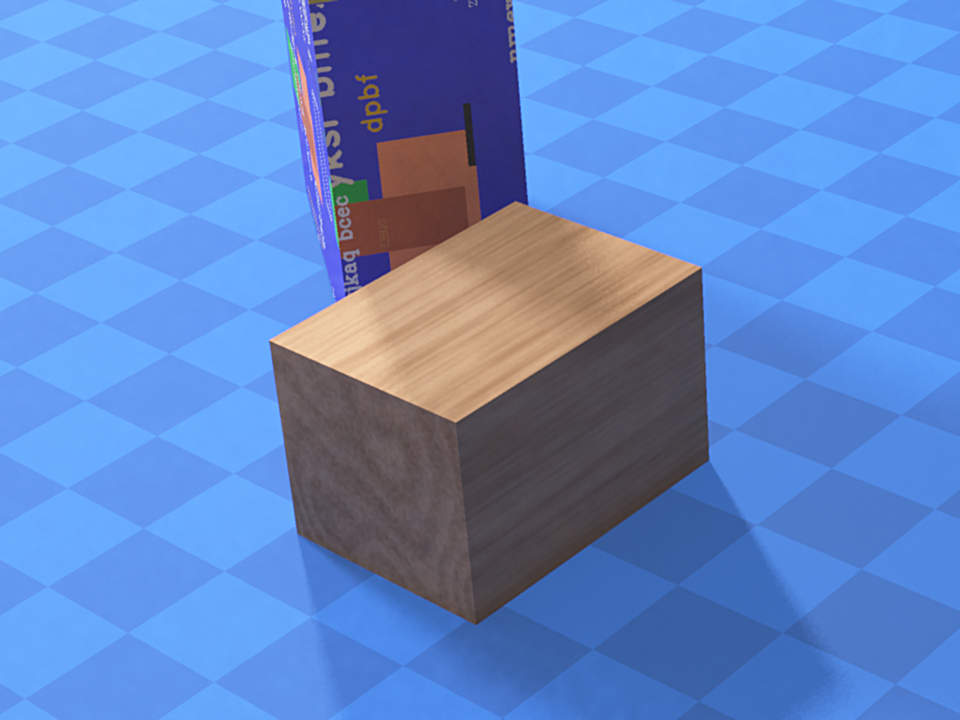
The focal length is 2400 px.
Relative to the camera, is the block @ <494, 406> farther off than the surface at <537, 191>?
no

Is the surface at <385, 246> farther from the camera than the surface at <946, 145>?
no

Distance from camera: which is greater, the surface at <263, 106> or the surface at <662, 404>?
the surface at <263, 106>

